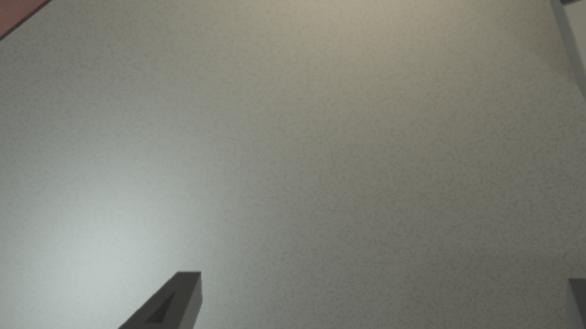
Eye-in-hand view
What side-to-side motion aligns the claw with pixel (24, 232) (cm)? Round it.
21cm left

From the fingertips, how far forward (along the gripper axis) is pixel (24, 232) (cm)? Round it.
31cm

